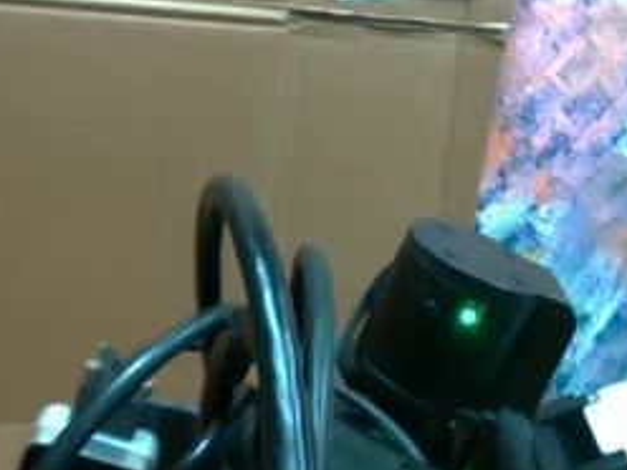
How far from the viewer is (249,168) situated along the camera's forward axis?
2.664 feet

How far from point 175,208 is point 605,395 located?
1.788ft

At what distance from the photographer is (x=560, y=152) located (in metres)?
0.886

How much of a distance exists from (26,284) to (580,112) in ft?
1.952

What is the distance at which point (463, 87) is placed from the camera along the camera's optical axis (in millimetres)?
823

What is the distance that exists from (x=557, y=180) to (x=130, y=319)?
0.479 metres

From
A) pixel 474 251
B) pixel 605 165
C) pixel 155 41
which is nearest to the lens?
pixel 474 251

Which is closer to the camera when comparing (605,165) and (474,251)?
(474,251)

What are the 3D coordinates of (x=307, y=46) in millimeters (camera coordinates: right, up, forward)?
(-6, 176, 786)

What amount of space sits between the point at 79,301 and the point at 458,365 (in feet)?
1.979

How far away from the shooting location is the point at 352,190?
33.01 inches

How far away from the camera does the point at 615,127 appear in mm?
887

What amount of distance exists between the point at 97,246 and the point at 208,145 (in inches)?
5.85

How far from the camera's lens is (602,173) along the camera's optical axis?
903mm

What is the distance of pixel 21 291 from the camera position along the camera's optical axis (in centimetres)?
81.1

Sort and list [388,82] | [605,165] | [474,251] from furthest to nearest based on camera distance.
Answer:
[605,165] > [388,82] > [474,251]

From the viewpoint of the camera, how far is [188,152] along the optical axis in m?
0.797

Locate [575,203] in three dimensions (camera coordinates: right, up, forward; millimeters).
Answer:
(289, 34, 910)

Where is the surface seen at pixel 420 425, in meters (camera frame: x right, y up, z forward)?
(0.040, -0.072, 0.305)

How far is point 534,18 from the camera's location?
832 millimetres

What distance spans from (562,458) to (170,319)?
58.1 cm
